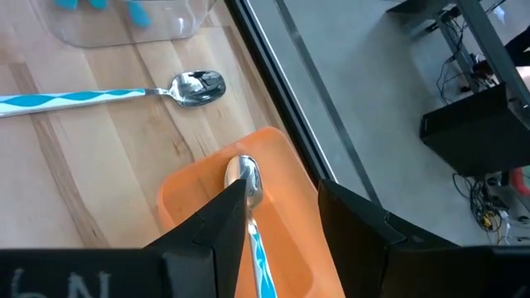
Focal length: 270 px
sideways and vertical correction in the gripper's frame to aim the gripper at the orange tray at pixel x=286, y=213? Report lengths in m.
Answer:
right by 0.01, then down by 0.12
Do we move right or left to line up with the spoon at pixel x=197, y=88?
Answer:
left
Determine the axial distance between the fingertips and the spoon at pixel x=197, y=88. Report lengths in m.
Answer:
0.18
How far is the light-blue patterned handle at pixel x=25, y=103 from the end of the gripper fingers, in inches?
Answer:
9
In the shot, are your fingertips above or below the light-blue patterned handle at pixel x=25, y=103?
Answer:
below
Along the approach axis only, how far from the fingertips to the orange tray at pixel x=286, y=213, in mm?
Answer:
152
